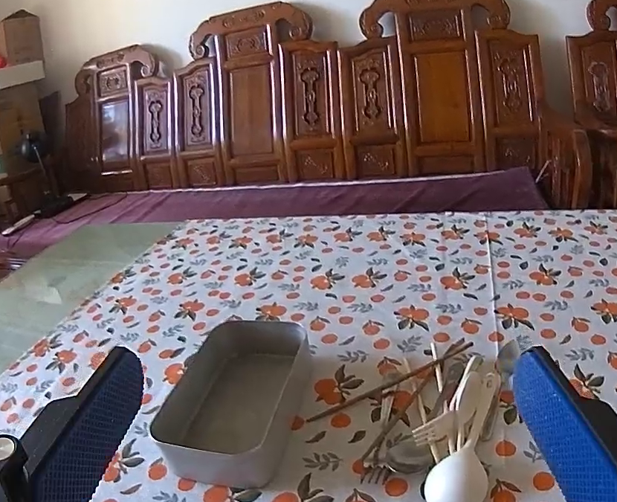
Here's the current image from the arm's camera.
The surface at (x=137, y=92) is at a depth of 6.0 feet.
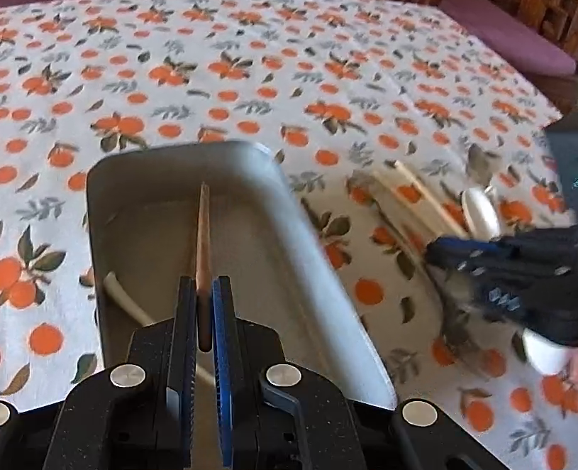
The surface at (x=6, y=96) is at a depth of 1.2 feet.
